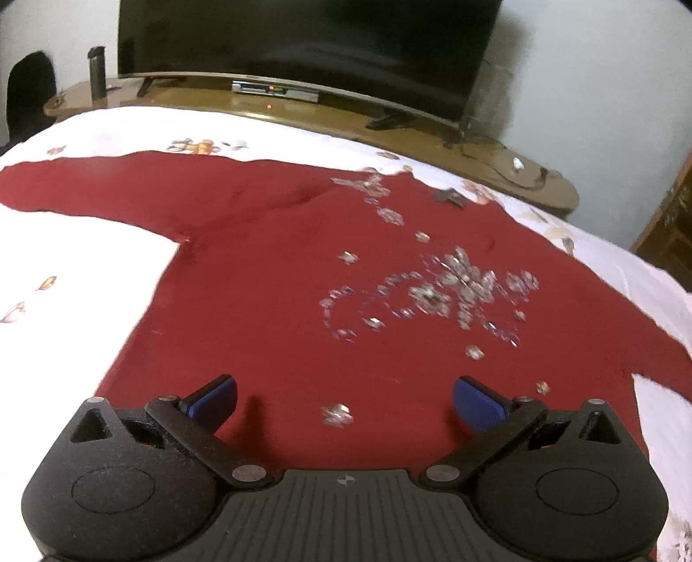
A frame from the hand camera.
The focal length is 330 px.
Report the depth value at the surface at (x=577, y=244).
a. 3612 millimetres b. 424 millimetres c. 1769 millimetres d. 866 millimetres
b
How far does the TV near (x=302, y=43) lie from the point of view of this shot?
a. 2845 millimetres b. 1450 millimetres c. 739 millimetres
c
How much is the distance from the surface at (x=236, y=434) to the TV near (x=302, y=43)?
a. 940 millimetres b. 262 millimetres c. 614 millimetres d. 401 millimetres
a
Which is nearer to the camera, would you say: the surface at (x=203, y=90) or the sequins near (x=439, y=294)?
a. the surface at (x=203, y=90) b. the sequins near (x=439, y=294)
b
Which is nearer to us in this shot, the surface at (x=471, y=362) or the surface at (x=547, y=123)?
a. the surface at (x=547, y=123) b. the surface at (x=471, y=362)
b
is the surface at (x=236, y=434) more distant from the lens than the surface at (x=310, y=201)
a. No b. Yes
a
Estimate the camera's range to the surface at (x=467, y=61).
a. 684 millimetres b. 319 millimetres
a
